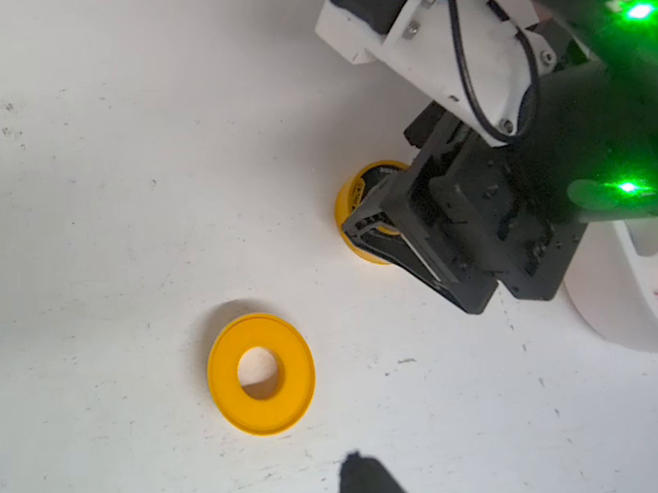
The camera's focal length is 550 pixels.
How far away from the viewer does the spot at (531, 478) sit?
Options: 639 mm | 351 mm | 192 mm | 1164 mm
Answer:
351 mm
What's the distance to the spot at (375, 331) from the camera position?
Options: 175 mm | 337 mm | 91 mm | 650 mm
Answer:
337 mm
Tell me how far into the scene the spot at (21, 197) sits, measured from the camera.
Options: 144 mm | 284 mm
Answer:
284 mm
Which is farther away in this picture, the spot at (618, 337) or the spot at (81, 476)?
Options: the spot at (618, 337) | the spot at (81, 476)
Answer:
the spot at (618, 337)
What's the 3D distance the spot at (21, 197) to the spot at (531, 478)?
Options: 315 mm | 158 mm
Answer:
315 mm
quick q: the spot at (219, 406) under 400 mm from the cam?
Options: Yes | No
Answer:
Yes
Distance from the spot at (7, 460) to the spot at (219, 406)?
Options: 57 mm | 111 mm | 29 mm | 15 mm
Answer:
111 mm
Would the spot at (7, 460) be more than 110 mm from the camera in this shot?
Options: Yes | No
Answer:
Yes
